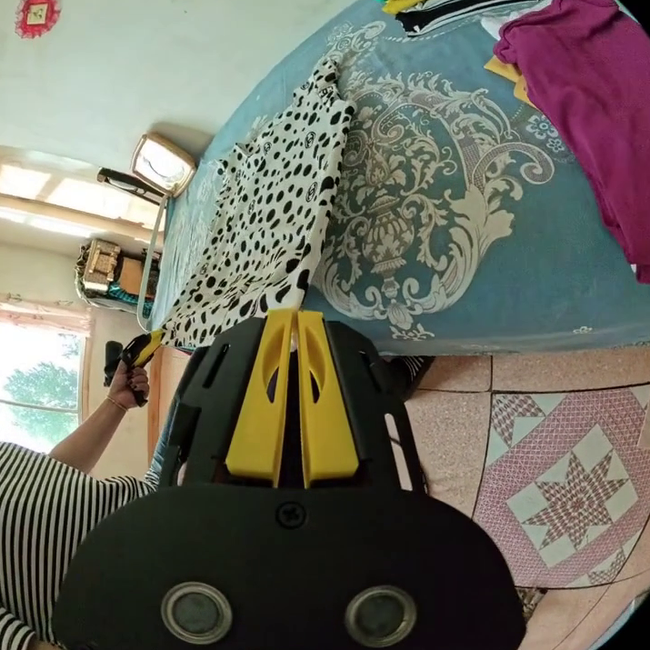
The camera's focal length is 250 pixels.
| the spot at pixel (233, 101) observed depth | 3.6 feet. |
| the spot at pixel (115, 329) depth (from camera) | 11.7 feet. |
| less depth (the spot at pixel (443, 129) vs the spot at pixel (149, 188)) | The spot at pixel (443, 129). |
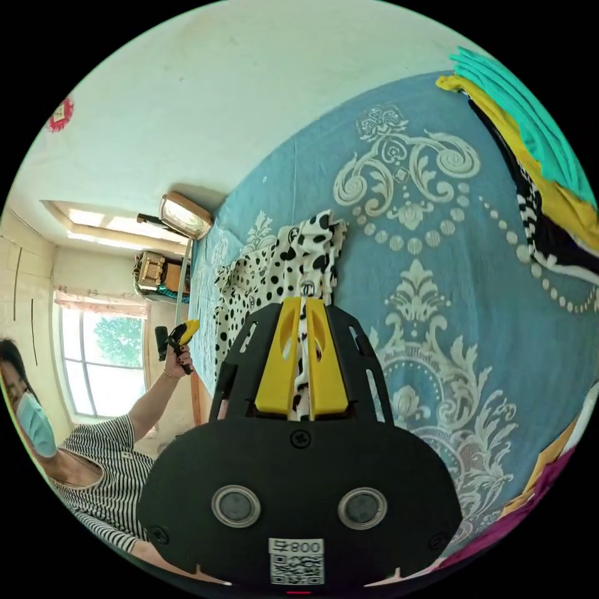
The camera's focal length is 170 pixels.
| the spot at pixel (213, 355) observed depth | 3.0 feet. |
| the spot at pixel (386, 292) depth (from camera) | 0.9 feet. |
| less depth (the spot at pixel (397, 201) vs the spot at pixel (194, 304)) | The spot at pixel (397, 201). |
